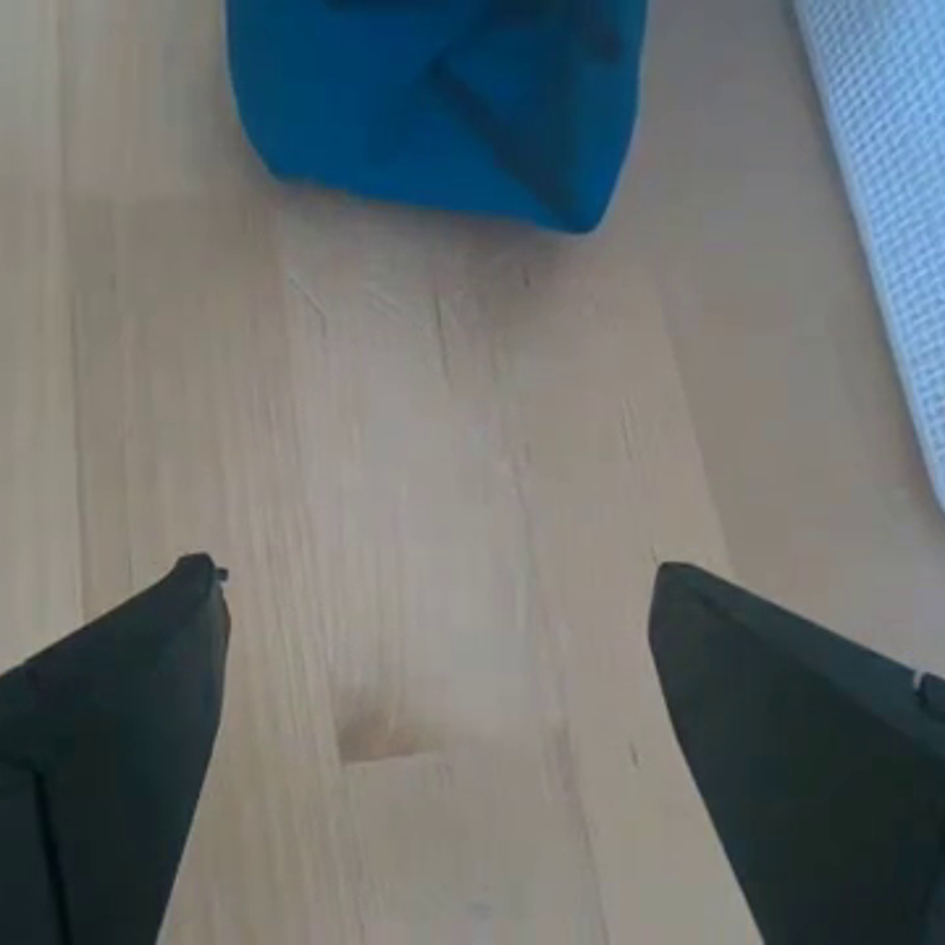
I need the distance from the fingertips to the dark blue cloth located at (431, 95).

Approx. 12.3 cm.

